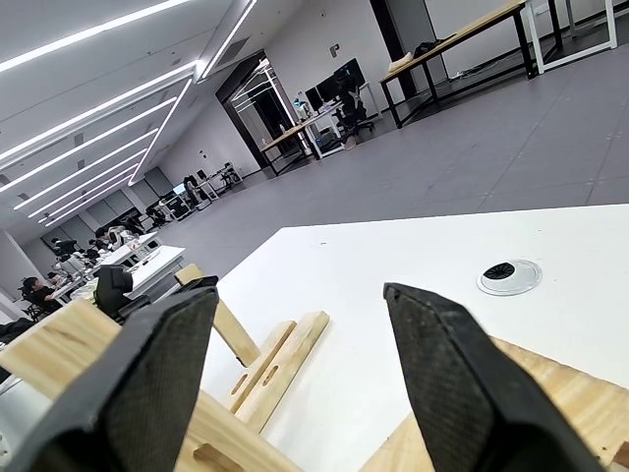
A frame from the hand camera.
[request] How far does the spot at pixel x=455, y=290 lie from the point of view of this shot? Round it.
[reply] 14in
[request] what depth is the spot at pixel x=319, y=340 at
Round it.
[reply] 16in
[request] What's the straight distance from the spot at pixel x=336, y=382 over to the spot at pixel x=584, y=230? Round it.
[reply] 12in
